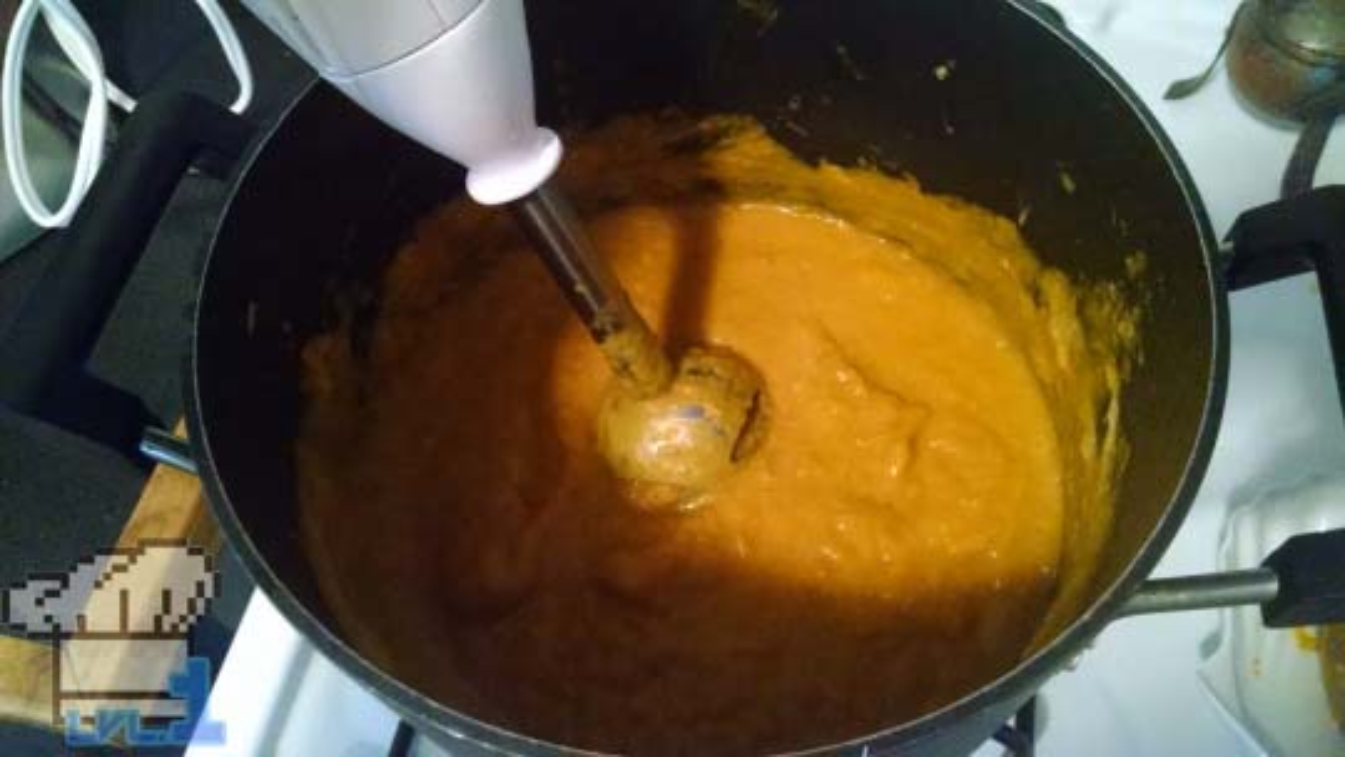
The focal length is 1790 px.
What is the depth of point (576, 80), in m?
0.92
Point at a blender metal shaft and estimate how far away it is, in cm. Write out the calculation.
Position in the image: (594, 290)
Edges: (531, 192), (658, 392)
Span in the image = sqrt((658 - 531)^2 + (392 - 192)^2) = 237 px
Real span: about 10.5 cm
Distance = focal length * real span / span in the image = 1790 * 10.5 / 237 = 79.3 cm
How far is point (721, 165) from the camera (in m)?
1.00
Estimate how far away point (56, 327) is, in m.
0.69
